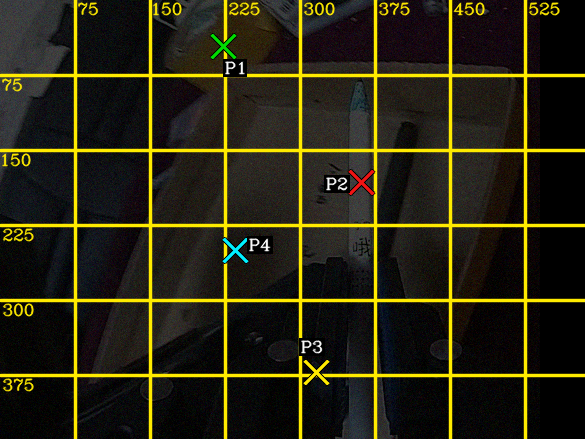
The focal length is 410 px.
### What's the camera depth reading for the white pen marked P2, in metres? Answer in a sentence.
The camera is separated from the white pen marked P2 by 0.14 m.

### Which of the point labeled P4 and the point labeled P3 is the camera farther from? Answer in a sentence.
Checking the point labeled P4 against the point labeled P3, the farther from the camera turns out to be the point labeled P4.

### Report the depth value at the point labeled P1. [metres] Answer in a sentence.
The depth of the point labeled P1 is 0.31 m.

